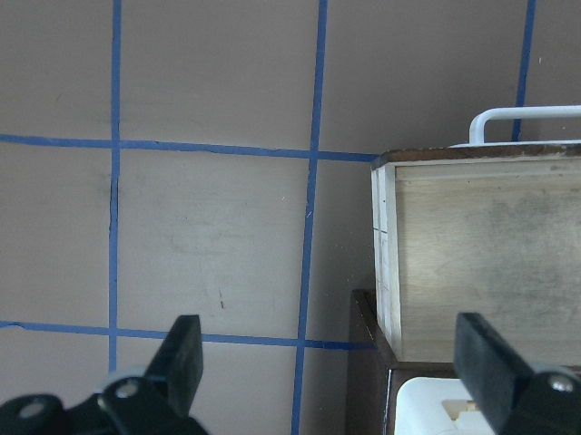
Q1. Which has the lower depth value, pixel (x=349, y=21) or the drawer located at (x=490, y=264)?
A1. drawer located at (x=490, y=264)

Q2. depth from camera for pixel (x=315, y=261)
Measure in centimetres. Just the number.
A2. 52.3

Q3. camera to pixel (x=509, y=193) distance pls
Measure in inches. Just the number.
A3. 15.6

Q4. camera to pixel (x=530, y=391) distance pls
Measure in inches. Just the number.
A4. 3.7

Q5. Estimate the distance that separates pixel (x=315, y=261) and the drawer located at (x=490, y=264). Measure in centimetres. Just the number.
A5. 20.3

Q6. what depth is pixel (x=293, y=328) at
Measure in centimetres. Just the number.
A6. 53.2

